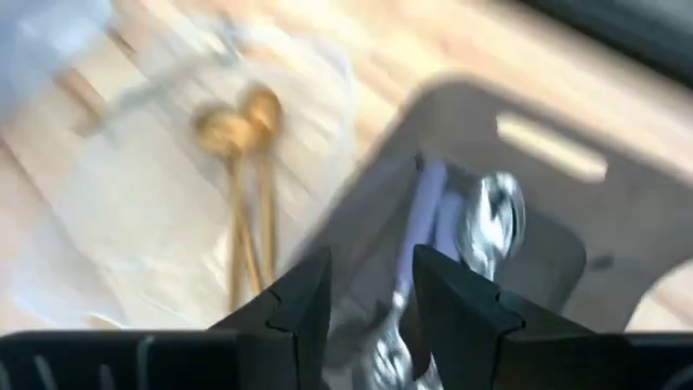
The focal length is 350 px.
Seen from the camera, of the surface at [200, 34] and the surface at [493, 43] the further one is the surface at [200, 34].
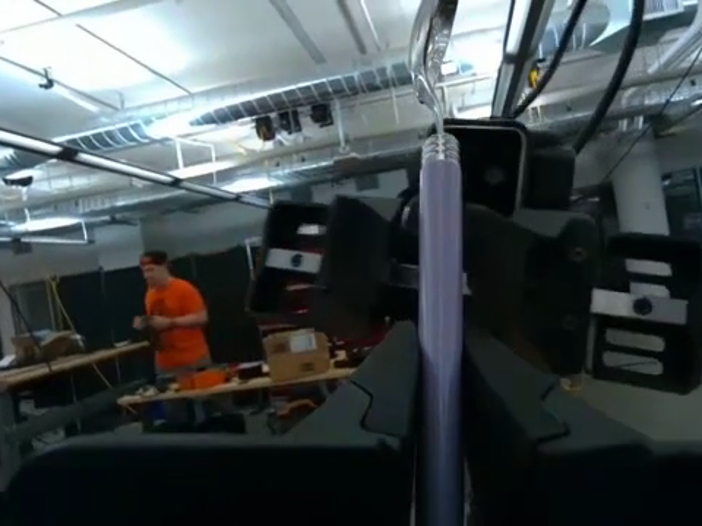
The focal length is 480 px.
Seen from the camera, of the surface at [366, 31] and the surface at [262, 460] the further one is the surface at [366, 31].
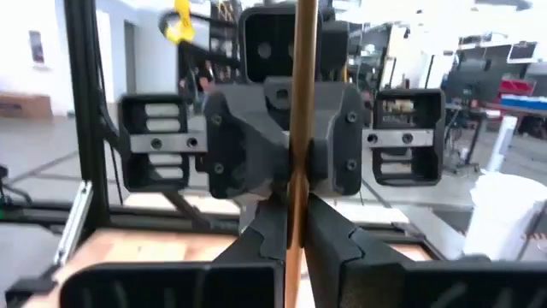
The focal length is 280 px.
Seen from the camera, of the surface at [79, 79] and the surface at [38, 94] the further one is the surface at [38, 94].
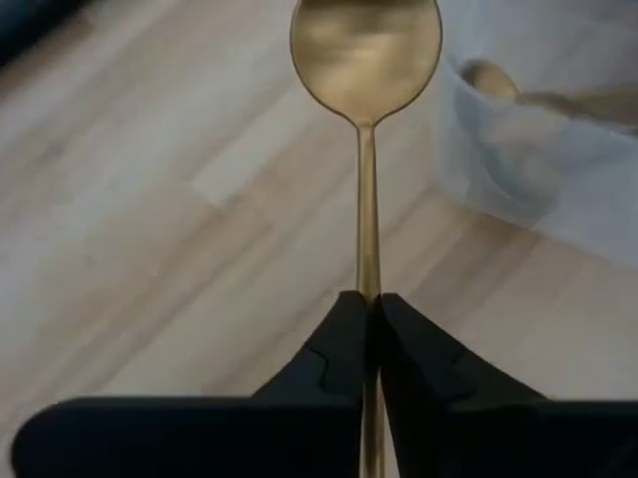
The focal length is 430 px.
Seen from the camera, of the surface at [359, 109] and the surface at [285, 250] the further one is the surface at [285, 250].
